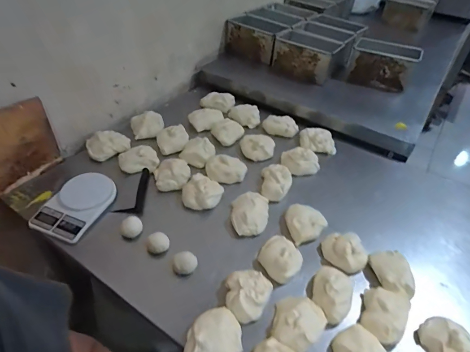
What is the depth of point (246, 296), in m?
0.67
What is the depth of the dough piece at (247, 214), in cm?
88.1
